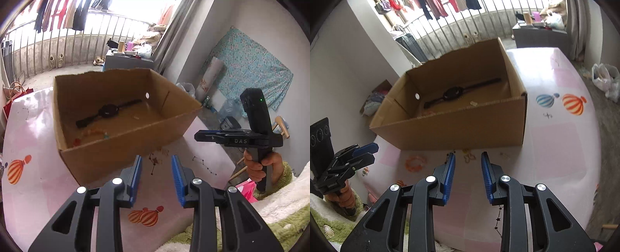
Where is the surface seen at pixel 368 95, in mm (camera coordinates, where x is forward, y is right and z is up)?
(1003, -1173, 376)

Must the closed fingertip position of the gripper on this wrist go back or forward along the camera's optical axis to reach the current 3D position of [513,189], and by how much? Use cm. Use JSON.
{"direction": "back", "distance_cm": 6.4}

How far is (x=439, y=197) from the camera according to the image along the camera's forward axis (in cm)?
6.4

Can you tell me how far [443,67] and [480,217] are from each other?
0.323 metres

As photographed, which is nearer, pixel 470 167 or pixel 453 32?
pixel 470 167

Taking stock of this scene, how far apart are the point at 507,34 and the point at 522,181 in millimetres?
2114

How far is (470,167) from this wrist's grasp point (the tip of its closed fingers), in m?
0.057

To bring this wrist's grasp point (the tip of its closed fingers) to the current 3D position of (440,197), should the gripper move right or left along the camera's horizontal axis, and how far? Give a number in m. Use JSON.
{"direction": "left", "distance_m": 0.019}

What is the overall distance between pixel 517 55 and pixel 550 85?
0.181 m

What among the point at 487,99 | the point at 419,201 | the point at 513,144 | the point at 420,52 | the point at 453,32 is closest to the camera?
the point at 419,201

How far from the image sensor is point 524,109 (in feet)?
0.326

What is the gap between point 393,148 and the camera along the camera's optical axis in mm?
273

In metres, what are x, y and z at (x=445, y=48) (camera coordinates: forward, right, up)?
(1.717, -0.404, 1.383)

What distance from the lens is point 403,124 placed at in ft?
0.475

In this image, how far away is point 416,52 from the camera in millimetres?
1176

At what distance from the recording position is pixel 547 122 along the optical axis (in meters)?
0.172

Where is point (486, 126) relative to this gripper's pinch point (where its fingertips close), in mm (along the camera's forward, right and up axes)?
(1, 18, 37)

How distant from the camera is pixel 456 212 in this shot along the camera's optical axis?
5.70 inches

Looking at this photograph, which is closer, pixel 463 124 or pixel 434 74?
pixel 463 124

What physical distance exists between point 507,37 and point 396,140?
6.955 feet

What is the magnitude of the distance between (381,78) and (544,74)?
49.31 inches

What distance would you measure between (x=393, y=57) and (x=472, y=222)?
123.0 cm

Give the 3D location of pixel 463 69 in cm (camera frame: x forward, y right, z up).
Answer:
(27.5, -1.3, 14.7)

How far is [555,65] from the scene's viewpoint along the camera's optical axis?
238 mm

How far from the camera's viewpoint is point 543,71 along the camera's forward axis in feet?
0.783

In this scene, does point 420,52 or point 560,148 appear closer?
point 560,148

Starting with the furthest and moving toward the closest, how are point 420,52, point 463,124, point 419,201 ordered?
point 420,52
point 463,124
point 419,201
